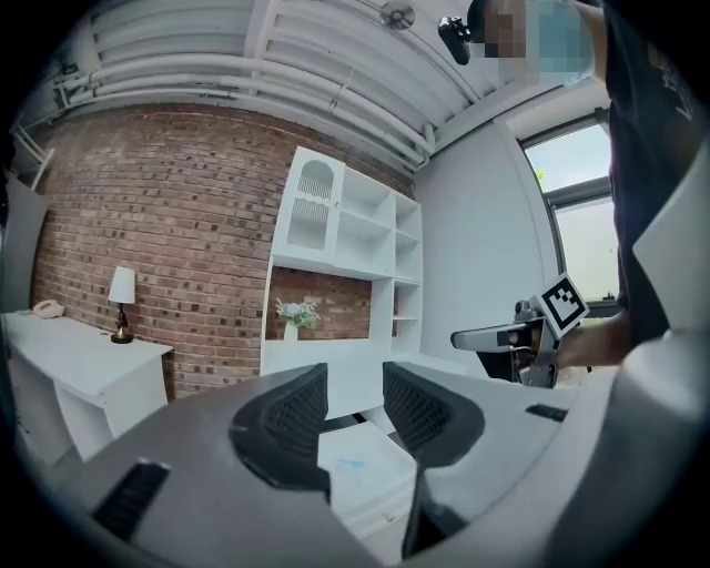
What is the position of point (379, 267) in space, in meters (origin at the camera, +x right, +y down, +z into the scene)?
(0.160, -0.104, 1.149)

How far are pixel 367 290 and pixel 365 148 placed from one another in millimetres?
1425

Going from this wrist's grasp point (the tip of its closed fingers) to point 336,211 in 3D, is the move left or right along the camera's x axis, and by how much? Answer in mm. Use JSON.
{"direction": "left", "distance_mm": 117}

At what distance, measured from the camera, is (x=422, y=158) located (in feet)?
4.62

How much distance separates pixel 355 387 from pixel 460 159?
2.07 metres

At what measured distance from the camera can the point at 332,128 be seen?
45.82 inches

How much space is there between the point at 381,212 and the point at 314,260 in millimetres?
728

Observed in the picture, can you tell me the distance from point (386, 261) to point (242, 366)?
1.12 m

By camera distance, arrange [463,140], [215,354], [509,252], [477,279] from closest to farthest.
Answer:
1. [215,354]
2. [509,252]
3. [477,279]
4. [463,140]

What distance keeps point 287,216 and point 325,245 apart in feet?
0.75

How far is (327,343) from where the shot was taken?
1025 millimetres

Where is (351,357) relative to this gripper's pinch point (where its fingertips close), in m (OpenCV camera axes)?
(-0.043, 0.403, 0.857)

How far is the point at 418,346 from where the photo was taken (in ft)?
3.71

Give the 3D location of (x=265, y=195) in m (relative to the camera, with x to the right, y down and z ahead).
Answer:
(-0.609, -0.583, 0.967)

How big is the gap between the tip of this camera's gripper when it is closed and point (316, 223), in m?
0.81

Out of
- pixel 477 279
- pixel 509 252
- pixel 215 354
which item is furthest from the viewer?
pixel 477 279

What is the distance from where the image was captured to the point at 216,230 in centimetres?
80.6

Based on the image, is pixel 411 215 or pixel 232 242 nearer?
pixel 232 242

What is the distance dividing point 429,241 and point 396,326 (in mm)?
904

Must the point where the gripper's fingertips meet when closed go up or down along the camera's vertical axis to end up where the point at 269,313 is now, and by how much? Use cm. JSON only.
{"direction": "down", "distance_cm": 13.1}

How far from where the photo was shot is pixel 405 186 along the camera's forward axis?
1.69 meters

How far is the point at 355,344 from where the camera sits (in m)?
1.12

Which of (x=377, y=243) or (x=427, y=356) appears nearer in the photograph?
(x=427, y=356)

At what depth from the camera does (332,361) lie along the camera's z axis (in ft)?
2.89

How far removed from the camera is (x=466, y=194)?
4.131 ft

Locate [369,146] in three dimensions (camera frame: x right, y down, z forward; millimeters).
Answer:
(131, -1367, 1410)

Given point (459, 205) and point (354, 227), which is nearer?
point (354, 227)
